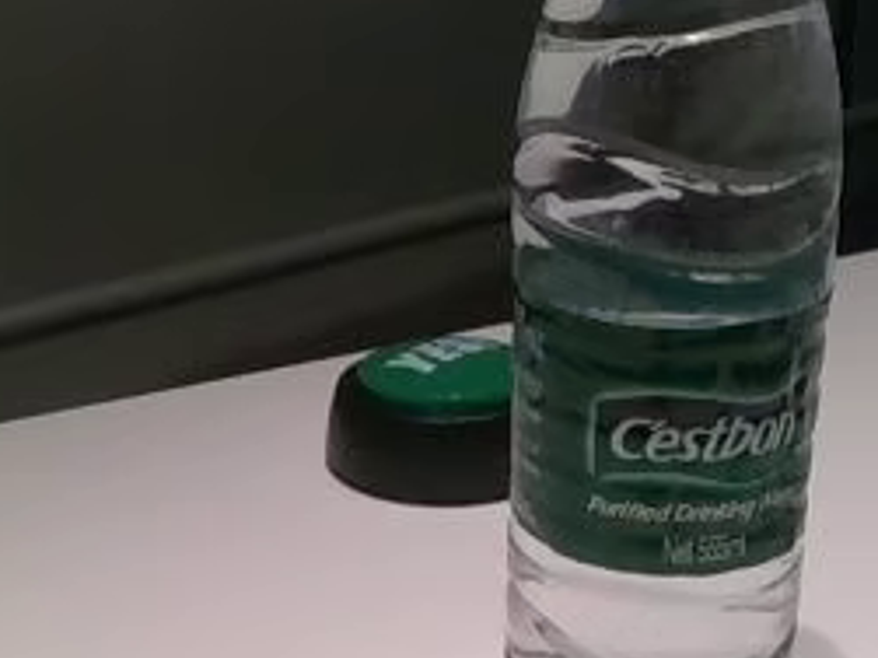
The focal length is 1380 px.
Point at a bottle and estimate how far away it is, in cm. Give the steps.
Location: (680, 103)
Edge pixels: (514, 256), (829, 261)
Size in pixels = √((829 − 514)² + (261 − 256)²) = 315 px
True size ≈ 6.1 cm
Depth = focal length × true size ÷ size in pixels = 1380 × 6.1 ÷ 315 = 26.7 cm
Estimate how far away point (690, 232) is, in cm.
25.6
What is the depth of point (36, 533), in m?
0.476
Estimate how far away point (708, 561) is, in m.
0.282
